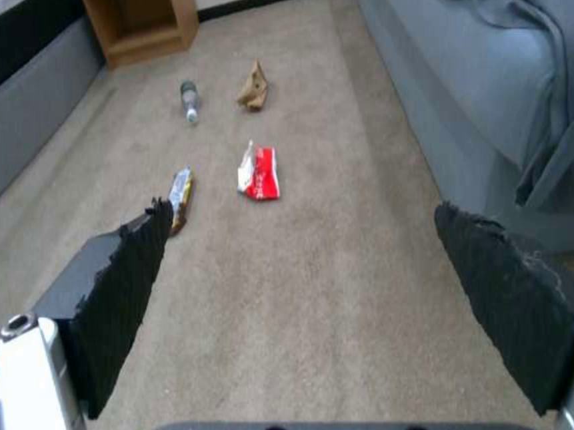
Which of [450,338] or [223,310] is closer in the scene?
[450,338]

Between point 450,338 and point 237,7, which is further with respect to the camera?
point 237,7

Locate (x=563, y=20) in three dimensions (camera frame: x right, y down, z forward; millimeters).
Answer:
(295, -156, 353)

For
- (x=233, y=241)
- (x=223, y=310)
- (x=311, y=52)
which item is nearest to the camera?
(x=223, y=310)

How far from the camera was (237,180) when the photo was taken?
847 mm

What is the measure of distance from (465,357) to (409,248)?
0.581 ft

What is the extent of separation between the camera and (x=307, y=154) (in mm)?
858

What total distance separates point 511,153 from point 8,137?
1.367 meters

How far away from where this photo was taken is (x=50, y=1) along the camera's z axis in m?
1.336

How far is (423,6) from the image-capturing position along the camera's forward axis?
2.054ft

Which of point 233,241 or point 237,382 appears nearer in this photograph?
point 237,382

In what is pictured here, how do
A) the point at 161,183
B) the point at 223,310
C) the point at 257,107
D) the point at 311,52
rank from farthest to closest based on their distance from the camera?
1. the point at 311,52
2. the point at 257,107
3. the point at 161,183
4. the point at 223,310

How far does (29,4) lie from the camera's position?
122.9 cm

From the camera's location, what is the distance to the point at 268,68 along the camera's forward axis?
4.057 ft

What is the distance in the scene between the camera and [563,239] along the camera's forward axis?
20.64 inches

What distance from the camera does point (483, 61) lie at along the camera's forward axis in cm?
43.3

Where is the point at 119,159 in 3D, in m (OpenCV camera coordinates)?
(-0.534, -0.132, 1.022)

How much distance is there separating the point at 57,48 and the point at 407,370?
1.552m

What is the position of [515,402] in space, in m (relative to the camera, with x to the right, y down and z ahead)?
(0.302, 0.187, 0.436)

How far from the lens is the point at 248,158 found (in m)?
0.832

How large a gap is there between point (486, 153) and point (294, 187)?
0.414 m

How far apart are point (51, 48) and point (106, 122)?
1.235 ft

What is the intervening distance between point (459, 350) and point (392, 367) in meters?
0.101
